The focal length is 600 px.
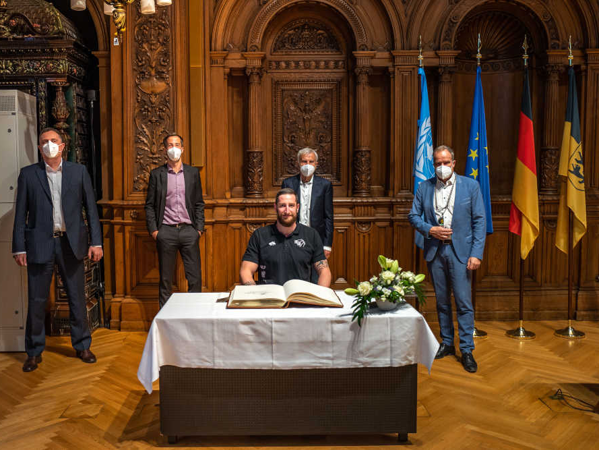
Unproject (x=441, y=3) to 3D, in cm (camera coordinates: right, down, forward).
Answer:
(139, -217, 585)

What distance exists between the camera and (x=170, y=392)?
3105mm

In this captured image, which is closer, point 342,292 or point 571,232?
point 342,292

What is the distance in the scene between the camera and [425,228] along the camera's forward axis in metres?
4.61

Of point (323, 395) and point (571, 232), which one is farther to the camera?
point (571, 232)

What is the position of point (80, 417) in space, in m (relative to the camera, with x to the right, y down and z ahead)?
(-1.35, 1.18, 3.65)

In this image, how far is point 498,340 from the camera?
209 inches

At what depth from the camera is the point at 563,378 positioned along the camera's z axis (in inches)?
171

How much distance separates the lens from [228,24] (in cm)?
586

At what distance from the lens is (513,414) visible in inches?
145

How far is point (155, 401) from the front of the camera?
3.87 meters

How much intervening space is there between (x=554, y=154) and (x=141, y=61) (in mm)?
4183

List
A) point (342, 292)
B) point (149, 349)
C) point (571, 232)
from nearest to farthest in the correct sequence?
point (149, 349)
point (342, 292)
point (571, 232)

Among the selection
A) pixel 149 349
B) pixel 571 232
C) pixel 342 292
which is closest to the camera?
pixel 149 349

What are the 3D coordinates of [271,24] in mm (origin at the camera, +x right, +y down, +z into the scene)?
(-279, -2015, 6000)

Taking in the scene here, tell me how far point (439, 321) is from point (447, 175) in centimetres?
119

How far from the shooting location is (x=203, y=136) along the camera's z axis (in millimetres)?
5717

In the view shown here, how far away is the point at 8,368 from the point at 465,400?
11.2ft

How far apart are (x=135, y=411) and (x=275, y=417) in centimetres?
110

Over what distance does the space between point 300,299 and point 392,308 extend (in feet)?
1.61

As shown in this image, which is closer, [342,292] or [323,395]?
[323,395]

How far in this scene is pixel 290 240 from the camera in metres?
3.83

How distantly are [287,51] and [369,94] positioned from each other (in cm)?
94
